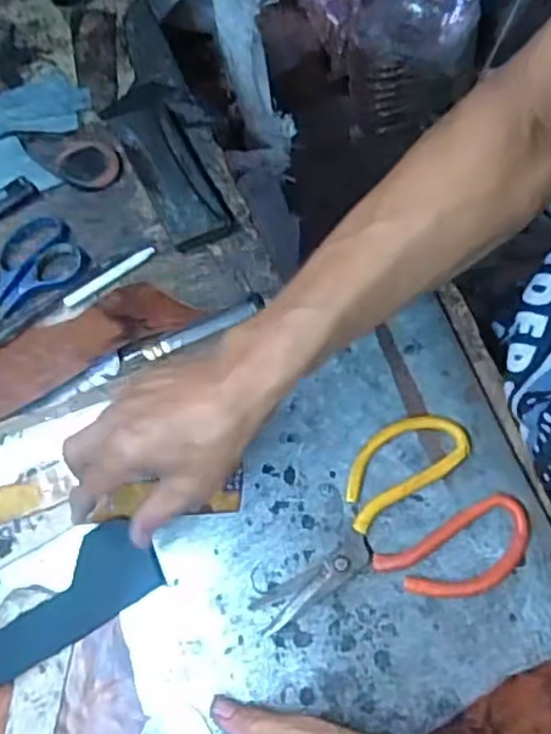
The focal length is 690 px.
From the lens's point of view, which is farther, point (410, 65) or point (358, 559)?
point (410, 65)

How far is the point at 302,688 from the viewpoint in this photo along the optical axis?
1.419 ft

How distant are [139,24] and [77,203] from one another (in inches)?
9.20

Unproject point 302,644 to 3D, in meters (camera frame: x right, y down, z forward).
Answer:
(0.017, 0.178, 0.442)

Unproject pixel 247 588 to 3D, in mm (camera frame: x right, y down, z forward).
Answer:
(-19, 147, 456)

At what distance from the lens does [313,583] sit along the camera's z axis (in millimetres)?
452

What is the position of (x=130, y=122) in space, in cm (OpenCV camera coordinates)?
(-13.1, -22.1, 62.9)

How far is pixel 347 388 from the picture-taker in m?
0.498

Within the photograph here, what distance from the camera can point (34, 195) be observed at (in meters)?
0.614

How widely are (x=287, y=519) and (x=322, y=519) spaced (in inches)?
0.94

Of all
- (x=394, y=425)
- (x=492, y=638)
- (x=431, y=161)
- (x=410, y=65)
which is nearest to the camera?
(x=431, y=161)

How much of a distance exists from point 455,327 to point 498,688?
0.241 meters

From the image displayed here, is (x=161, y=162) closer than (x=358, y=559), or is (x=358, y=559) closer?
(x=358, y=559)

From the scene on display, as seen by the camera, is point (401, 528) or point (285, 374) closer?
point (285, 374)

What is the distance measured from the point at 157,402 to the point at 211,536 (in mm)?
116

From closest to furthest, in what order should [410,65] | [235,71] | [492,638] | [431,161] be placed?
1. [431,161]
2. [492,638]
3. [235,71]
4. [410,65]

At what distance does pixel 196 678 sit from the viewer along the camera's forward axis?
17.18 inches

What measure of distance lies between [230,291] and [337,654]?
285 millimetres

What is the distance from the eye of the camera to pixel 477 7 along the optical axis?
5.045ft

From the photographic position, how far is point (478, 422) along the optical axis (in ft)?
1.581

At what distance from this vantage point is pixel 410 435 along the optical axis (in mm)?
479

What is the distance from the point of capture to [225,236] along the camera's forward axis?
591mm

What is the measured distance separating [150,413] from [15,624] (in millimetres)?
176
